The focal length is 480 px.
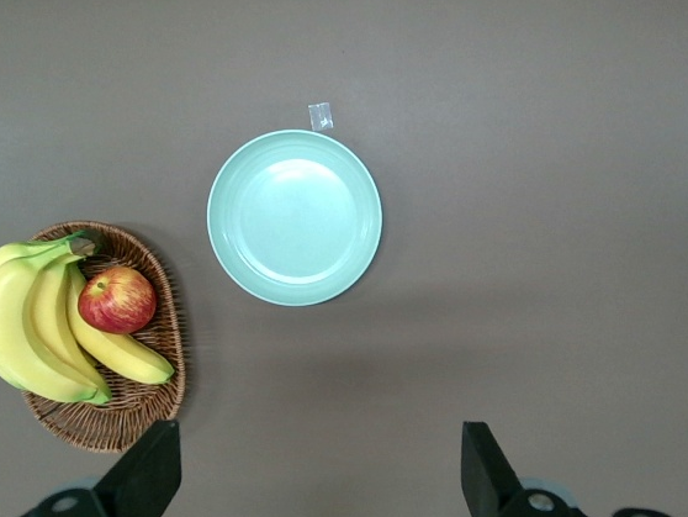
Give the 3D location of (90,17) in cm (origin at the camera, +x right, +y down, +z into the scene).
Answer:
(-29.3, -27.9, 55.0)

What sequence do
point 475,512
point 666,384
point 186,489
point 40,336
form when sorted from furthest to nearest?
point 186,489 → point 666,384 → point 40,336 → point 475,512

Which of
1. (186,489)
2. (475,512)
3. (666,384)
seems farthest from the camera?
(186,489)

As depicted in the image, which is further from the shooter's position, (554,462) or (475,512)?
(554,462)

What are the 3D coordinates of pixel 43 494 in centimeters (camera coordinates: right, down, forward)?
(-39.3, 30.8, 63.3)

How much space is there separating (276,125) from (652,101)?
0.422 meters

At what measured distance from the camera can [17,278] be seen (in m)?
0.481

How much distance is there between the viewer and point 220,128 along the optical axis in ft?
1.821

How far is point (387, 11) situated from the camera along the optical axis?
526 mm

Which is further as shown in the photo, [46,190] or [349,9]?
[46,190]

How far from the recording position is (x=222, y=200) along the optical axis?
54.7 cm

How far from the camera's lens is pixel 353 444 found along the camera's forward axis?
0.593 m

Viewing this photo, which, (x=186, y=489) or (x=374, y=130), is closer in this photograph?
(x=374, y=130)

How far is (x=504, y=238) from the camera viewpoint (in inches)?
21.56

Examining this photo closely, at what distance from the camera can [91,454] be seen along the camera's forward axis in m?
0.620

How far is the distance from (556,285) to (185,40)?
51.4 cm

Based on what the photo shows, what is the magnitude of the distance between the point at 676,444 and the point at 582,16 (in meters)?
0.510

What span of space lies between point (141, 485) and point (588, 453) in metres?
0.595

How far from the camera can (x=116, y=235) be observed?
21.58 inches

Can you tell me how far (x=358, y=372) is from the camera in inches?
22.84

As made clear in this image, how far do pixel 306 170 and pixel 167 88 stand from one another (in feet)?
0.623

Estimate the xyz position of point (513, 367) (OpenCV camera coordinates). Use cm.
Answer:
(20.2, 12.9, 56.6)

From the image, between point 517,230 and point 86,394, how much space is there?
514 mm
